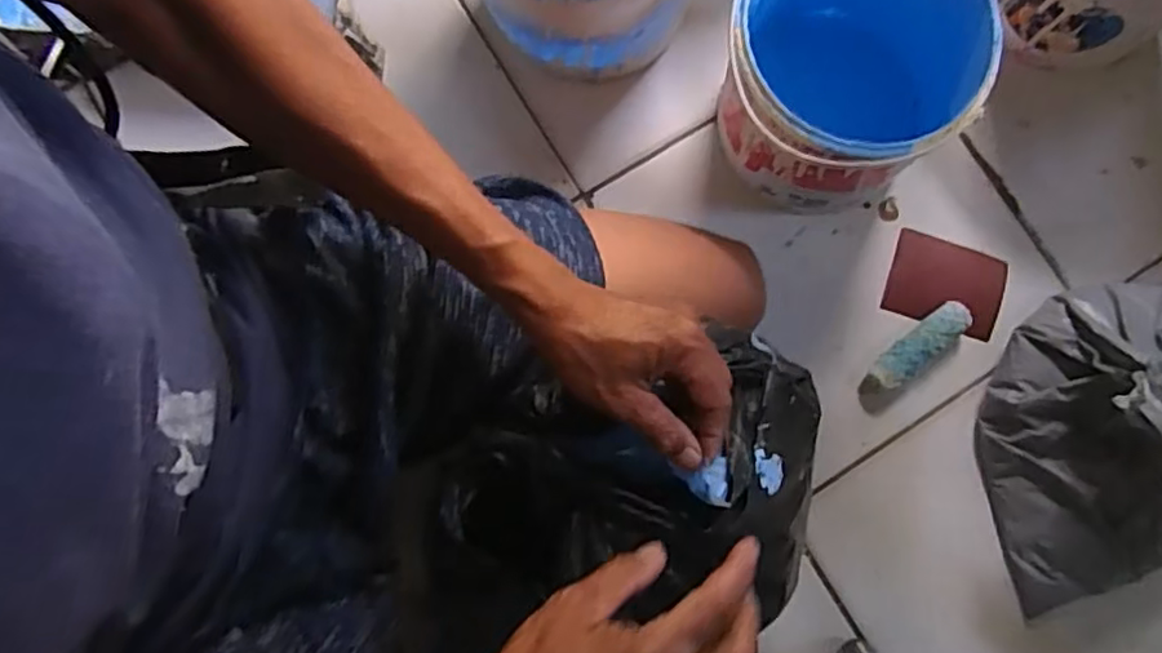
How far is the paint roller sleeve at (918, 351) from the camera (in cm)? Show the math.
Edges: (873, 387), (969, 309)
Real size ≈ 10.6 cm
Apparent size = sqrt((969 - 873)^2 + (387 - 309)^2) = 124 px
Focal length ≈ 760 px
Distance from the camera = focal length * real size / apparent size = 760 * 10.6 / 124 = 65.0 cm
